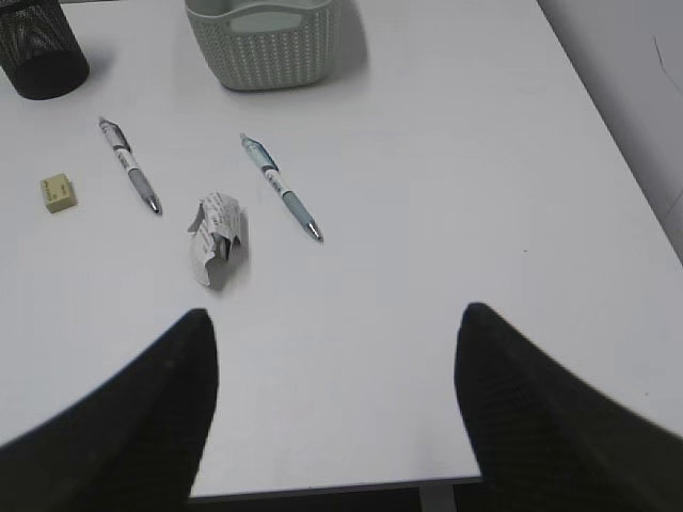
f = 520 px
left or right: which way does the yellow eraser go to reach the basket at (x=259, y=45)?
Right.
moving the gripper 7 inches forward: do the fingertips end up past the yellow eraser? Answer yes or no.
No.
camera frame: the location of the pen at (x=257, y=152) relative to the basket at (x=259, y=45), as left/right, up/down, forward/back distances? Report lengths in inches. No need to be exact.
Left: 0 inches, down: 4 inches, back: 0 inches.
In the wrist camera image, which vertical direction is the basket at (x=259, y=45) from the yellow eraser? Reply with down or up.
Up.
